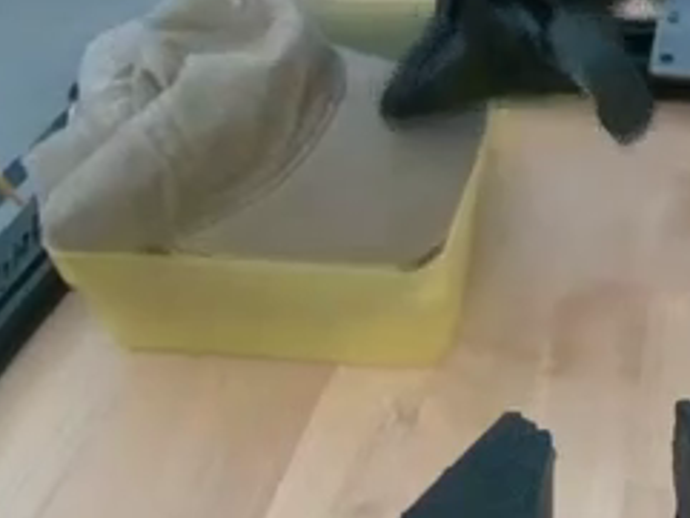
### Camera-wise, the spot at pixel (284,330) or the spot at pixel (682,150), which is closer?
the spot at pixel (284,330)

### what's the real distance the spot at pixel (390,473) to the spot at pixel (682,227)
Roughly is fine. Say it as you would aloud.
twenty-one centimetres

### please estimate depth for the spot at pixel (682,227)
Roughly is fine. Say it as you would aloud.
forty-seven centimetres

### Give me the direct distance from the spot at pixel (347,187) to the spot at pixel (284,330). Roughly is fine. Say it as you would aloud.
seven centimetres

